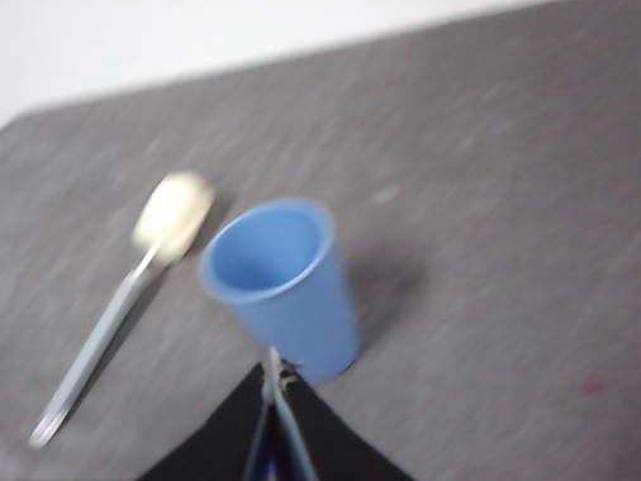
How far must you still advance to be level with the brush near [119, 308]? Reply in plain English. In the pointing direction, the distance still to close between the jaws and the brush near [119, 308] is 34.5 centimetres.
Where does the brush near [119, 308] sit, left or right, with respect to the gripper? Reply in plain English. The side of the gripper that the brush near [119, 308] is on is the left.
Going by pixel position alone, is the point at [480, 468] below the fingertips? Yes.
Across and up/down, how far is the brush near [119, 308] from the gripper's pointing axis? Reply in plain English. The sideways and vertical offset from the gripper's axis to the brush near [119, 308] is 13.6 centimetres to the left and 14.6 centimetres down.
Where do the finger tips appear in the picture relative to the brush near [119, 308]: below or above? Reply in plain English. The finger tips appear below the brush near [119, 308] in the picture.
